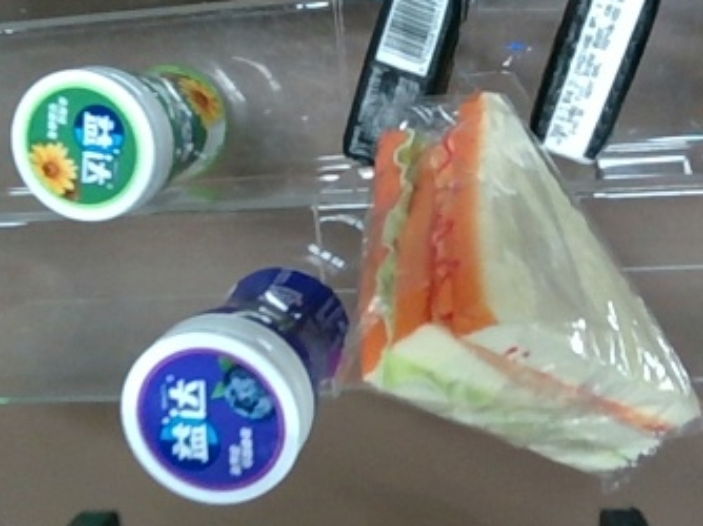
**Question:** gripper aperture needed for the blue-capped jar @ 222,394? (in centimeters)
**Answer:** That'd be about 5.1 centimeters.

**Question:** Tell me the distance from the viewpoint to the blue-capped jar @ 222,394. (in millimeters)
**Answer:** About 232 millimeters.

